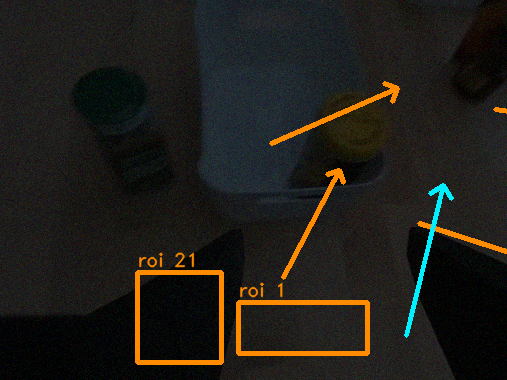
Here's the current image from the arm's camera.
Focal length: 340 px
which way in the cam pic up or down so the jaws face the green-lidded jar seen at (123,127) up
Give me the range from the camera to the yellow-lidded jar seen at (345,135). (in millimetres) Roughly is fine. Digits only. 221
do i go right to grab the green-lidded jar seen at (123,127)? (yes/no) No
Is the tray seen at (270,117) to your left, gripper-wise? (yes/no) Yes
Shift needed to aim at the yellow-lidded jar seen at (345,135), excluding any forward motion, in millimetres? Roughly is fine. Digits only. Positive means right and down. (+26, -9)
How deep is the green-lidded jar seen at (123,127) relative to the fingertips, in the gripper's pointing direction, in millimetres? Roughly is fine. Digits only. 120
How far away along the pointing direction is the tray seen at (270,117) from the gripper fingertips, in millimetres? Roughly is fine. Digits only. 261
